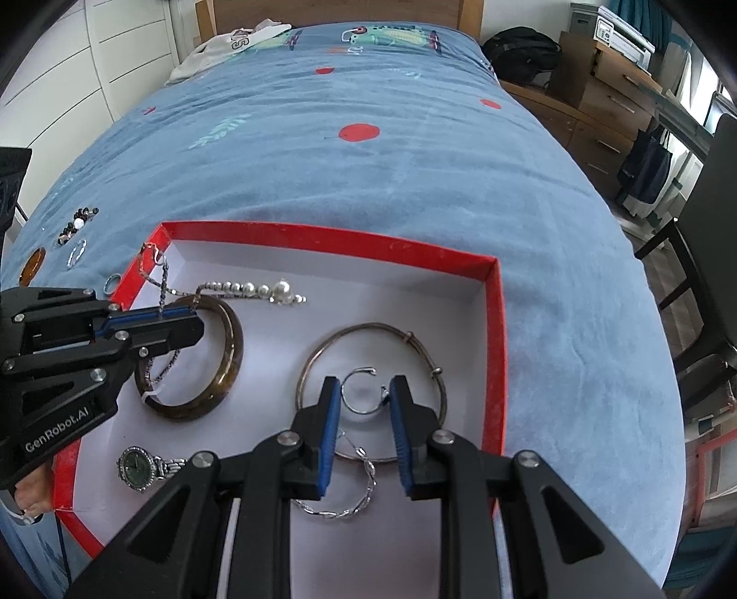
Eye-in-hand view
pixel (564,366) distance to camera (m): 0.12
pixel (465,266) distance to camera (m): 0.13
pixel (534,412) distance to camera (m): 0.11
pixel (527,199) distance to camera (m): 0.20
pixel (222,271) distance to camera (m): 0.16
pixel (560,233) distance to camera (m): 0.18
